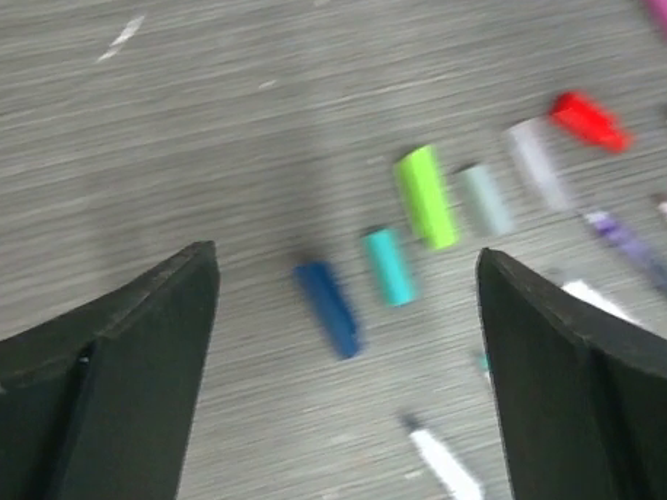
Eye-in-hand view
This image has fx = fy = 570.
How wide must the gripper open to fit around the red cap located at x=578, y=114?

Around 15 mm across.

